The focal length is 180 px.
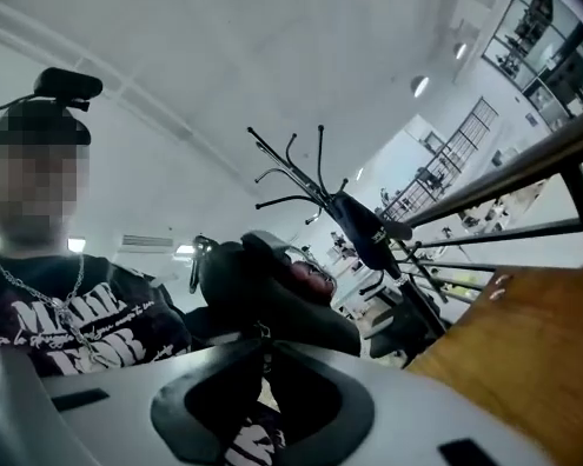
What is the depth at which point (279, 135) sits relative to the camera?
3.17m

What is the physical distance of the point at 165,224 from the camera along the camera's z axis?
9.698ft

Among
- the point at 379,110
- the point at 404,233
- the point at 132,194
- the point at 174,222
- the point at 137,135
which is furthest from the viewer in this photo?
the point at 379,110

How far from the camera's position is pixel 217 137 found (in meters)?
2.50

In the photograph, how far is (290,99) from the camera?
2.74m

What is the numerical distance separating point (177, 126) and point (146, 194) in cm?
121.9

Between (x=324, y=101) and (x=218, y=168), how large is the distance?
2.40 meters

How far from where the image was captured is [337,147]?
4.27 m

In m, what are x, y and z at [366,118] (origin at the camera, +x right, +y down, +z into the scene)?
(1.884, -2.818, 3.946)

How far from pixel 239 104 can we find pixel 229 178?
4.339 ft

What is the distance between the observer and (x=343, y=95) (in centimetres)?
321.2

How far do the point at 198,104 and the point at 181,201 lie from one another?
5.552 feet

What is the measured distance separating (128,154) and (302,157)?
3250 mm

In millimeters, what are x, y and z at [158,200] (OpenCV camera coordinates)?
(-2259, -619, 2558)

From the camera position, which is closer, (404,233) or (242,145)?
(404,233)

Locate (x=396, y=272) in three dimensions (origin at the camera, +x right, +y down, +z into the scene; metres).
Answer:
(0.365, 0.128, 0.572)

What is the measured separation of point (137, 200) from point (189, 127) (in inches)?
57.84

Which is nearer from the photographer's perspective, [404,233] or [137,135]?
[404,233]

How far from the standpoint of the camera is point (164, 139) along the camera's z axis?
202.4 centimetres

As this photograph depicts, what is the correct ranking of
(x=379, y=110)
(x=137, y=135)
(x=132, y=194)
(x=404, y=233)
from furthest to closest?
(x=379, y=110) → (x=132, y=194) → (x=137, y=135) → (x=404, y=233)

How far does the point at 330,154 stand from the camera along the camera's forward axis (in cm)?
431.2

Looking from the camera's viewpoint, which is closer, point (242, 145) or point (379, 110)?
point (242, 145)

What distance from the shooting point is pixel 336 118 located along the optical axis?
3568mm
